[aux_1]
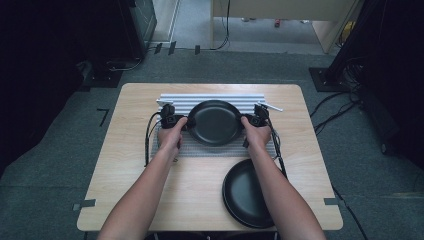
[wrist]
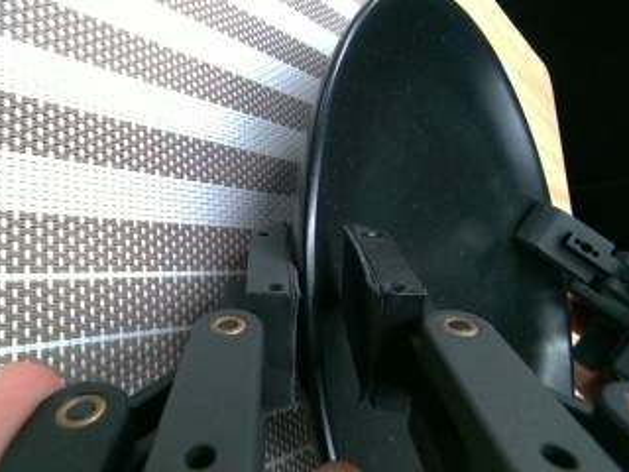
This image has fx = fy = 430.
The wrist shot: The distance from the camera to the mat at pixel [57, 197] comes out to 0.080 metres.
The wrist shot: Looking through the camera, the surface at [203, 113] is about 0.111 metres away.
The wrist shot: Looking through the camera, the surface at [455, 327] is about 0.071 metres away.
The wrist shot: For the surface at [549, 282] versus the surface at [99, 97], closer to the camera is the surface at [99, 97].
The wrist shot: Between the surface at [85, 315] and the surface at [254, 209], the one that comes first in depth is the surface at [85, 315].
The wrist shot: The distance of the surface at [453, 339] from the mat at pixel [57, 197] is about 0.076 metres.
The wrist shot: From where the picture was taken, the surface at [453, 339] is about 0.067 metres away.
